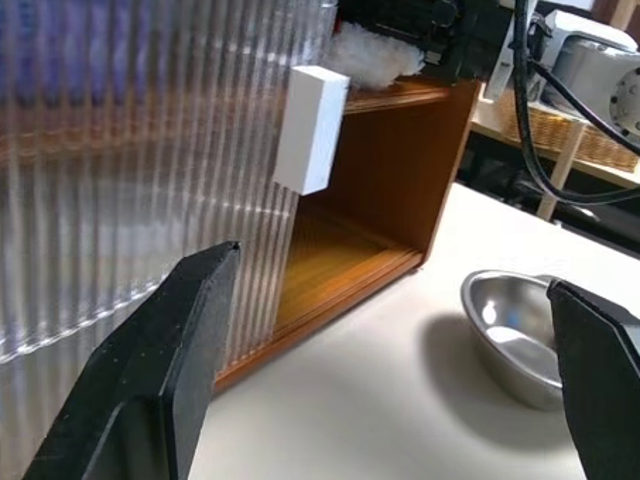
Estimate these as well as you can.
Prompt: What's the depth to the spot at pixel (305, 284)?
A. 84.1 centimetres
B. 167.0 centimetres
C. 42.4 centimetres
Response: C

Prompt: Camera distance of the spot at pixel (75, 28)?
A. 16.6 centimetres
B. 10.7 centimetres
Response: A

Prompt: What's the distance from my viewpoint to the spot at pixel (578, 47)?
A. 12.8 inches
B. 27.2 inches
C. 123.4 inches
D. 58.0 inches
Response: A

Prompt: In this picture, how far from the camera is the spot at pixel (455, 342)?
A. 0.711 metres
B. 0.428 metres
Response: B

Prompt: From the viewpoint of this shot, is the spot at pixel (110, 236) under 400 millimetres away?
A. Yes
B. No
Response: A

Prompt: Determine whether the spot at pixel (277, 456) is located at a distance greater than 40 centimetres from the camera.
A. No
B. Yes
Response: A

